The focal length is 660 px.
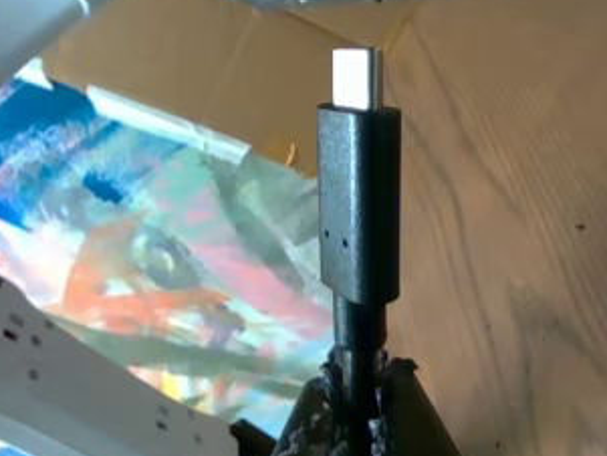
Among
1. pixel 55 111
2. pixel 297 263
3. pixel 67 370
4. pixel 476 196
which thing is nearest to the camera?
pixel 67 370

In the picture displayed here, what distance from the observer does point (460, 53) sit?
0.66 m

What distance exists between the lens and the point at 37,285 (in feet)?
3.61

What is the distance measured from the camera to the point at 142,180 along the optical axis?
0.99 m

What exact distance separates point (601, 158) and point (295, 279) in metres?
0.75

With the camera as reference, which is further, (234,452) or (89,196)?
(89,196)

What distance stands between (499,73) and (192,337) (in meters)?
0.79

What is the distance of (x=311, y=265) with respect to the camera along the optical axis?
3.658 ft

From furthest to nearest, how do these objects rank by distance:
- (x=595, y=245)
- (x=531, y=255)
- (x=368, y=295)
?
(x=531, y=255), (x=595, y=245), (x=368, y=295)

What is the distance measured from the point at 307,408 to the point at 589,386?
0.35 m

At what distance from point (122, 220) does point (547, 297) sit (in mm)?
747

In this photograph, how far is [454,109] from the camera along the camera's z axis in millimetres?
637

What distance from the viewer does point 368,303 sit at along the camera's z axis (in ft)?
0.28

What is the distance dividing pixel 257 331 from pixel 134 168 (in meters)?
0.39

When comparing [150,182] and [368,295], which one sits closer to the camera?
[368,295]

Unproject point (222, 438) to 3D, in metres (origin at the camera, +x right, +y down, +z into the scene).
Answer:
(-0.050, 0.131, 0.423)

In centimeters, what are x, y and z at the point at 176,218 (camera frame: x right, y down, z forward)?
(-19.6, -1.6, 103.8)

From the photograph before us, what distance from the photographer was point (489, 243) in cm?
51.8

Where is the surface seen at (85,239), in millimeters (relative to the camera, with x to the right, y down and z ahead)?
(-340, 16, 1051)

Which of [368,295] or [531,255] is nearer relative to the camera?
[368,295]

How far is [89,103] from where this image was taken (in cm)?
91.4

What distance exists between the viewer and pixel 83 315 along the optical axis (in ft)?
3.76

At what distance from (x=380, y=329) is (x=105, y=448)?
0.32 meters
